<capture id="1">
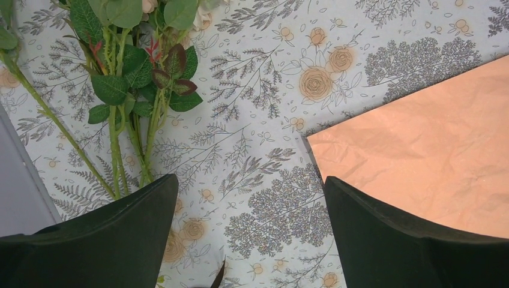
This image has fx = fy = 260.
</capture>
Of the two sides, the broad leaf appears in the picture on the left.
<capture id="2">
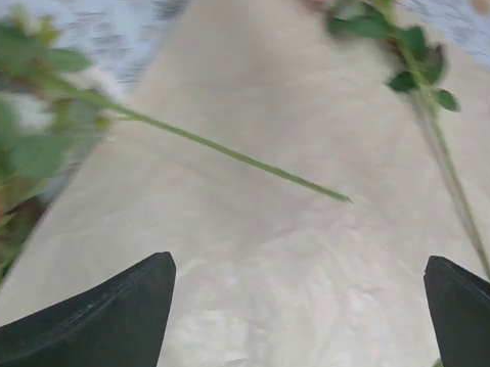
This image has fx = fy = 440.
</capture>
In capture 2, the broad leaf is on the left.
